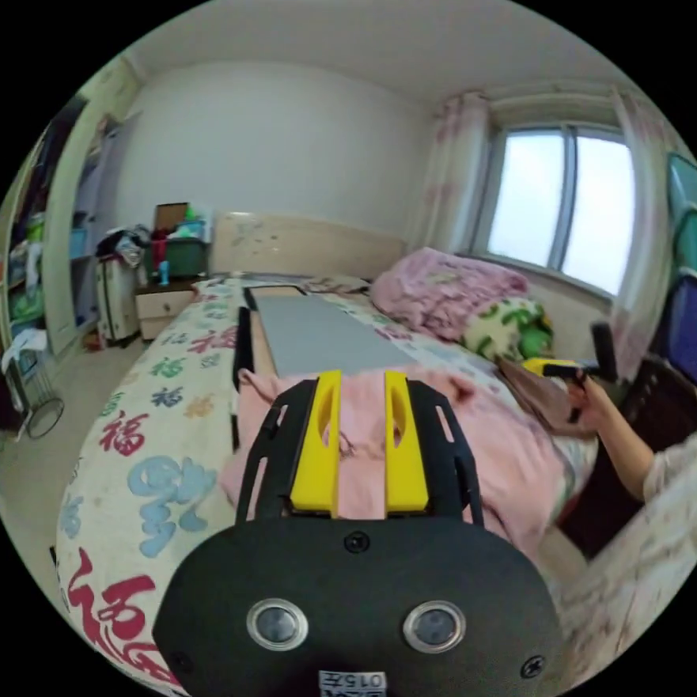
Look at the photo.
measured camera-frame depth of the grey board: 4 ft.
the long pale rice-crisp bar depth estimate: Not in view.
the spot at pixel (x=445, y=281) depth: 5 ft.
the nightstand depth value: 6 ft.
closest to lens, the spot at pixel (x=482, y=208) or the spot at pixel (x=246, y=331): The spot at pixel (x=246, y=331).
